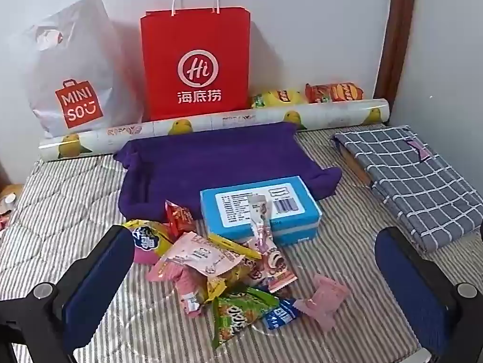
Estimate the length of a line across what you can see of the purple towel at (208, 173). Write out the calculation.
Real span ~ 34.3 cm
Opposite edges: (123, 183), (314, 161)
Span in the image = sqrt((314 - 123)**2 + (183 - 161)**2) = 192 px
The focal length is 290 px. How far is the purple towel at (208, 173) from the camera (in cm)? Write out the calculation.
Depth = focal length * real span / span in the image = 290 * 34.3 / 192 = 51.8 cm
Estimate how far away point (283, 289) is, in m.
0.341
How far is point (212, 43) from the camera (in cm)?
56.8
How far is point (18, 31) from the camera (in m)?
0.496
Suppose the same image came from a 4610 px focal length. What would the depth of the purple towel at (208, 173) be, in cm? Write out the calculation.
Depth = focal length * real span / span in the image = 4610 * 34.3 / 192 = 823.6 cm
